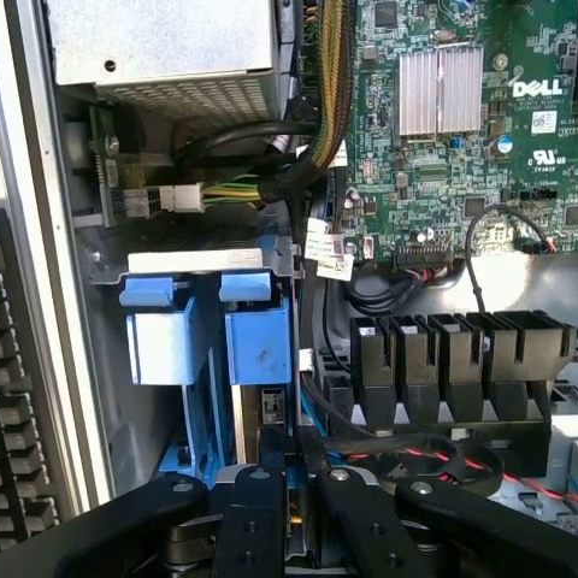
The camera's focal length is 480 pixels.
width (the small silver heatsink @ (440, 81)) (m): 0.044
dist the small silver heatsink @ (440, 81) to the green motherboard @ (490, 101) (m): 0.033
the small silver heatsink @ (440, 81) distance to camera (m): 0.255
